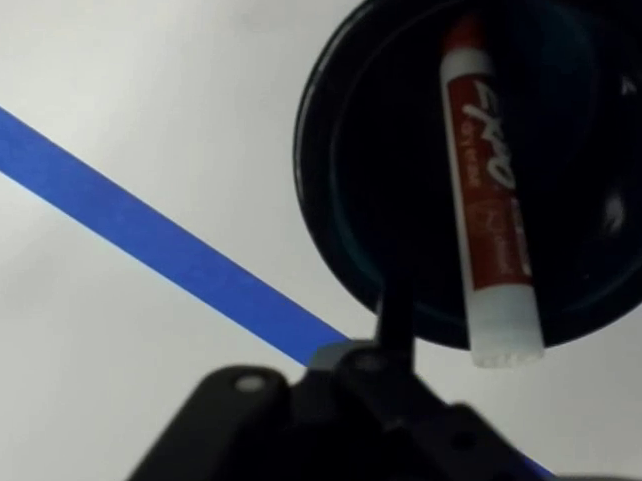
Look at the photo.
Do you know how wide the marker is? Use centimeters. 1.7 cm
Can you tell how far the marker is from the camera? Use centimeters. 19.5 cm
